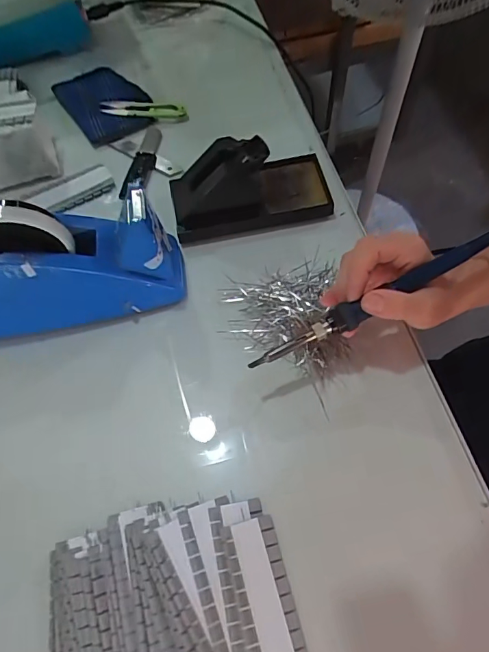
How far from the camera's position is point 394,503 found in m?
0.34

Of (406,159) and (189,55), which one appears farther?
(406,159)

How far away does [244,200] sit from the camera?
1.462ft

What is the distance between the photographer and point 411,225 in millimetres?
1443

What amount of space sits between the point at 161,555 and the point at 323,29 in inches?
49.17

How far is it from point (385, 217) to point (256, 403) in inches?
46.90

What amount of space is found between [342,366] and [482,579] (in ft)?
0.59

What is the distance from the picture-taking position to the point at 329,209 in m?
0.45

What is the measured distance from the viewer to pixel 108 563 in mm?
312

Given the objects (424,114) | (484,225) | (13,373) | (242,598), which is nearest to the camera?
(242,598)

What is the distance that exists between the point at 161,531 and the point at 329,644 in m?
0.14

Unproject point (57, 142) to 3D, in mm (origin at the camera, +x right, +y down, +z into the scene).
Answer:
(-220, -216, 520)

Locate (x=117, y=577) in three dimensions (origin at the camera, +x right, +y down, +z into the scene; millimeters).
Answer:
(-88, 175, 308)

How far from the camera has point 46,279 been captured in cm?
36.2

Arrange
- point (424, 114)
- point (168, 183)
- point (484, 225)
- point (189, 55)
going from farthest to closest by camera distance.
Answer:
point (484, 225)
point (424, 114)
point (189, 55)
point (168, 183)

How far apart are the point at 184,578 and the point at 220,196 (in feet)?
1.08

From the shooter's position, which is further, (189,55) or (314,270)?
(189,55)

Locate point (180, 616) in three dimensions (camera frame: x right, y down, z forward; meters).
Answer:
(-0.042, 0.193, 0.293)

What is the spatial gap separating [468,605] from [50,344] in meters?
0.39

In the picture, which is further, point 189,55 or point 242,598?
point 189,55

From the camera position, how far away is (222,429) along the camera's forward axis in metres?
0.37

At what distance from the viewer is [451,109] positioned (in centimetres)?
135.9

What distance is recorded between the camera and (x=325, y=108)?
4.571 feet
